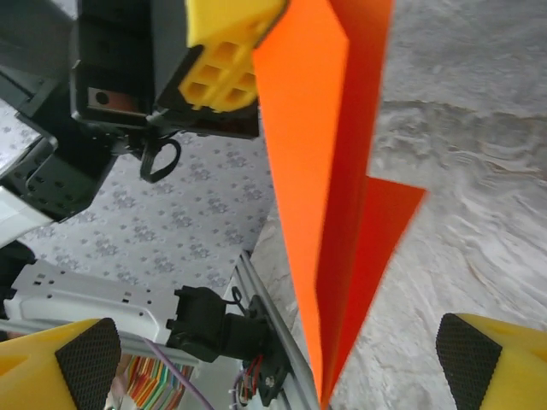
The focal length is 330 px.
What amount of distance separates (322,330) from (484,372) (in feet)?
0.16

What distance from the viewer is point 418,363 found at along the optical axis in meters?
0.26

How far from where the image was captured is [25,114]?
0.744 feet

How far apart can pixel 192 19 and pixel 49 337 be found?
0.11 metres

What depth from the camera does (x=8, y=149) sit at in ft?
2.12

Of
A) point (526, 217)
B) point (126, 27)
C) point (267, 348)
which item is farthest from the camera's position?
point (267, 348)

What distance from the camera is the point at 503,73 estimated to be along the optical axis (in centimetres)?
27.6

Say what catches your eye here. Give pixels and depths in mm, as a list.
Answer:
- plane (316, 171): 107 mm

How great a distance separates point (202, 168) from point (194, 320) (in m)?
0.39

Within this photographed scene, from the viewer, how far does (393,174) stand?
36.8cm

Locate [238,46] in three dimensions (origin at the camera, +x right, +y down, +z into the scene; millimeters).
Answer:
(-15, -65, 135)

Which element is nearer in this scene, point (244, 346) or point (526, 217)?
point (526, 217)

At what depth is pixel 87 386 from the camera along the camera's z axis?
0.263 ft

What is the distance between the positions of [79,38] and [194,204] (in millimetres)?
625

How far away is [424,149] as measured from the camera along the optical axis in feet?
1.10

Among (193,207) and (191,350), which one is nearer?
(191,350)

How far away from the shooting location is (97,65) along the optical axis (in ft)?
0.50

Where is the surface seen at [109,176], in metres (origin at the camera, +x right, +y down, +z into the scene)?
(-0.349, -0.061, 0.703)
